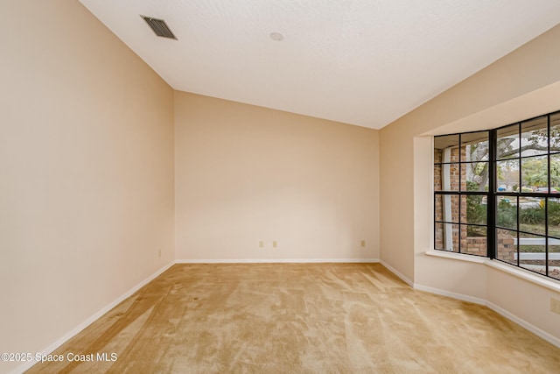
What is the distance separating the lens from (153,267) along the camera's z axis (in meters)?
3.76

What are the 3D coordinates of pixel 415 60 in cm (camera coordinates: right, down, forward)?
(125, -116, 228)

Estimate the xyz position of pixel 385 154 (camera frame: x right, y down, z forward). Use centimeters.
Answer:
(185, -57, 434)

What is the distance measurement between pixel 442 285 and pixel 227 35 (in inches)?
151

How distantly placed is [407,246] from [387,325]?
1443mm

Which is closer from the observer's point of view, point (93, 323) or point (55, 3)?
point (55, 3)

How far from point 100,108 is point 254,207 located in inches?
106

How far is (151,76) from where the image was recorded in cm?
368

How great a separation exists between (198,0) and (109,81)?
4.95ft

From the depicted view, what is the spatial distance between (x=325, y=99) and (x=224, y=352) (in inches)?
129

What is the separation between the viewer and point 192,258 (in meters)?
4.52

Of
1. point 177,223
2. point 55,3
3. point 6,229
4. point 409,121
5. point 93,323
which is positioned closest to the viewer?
point 6,229

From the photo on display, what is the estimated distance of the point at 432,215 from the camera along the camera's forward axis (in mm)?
3379

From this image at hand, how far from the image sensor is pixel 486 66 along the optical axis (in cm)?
227

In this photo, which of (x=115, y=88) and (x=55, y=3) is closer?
(x=55, y=3)

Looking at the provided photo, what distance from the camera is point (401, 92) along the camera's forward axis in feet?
9.68

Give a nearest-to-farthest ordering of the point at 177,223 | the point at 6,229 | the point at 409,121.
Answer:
the point at 6,229 < the point at 409,121 < the point at 177,223

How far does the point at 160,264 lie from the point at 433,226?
4132 millimetres

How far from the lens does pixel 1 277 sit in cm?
169

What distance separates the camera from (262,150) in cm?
459

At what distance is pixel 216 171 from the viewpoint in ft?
15.0

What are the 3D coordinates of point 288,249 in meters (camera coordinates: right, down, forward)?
(0.15, 1.15, 4.58)
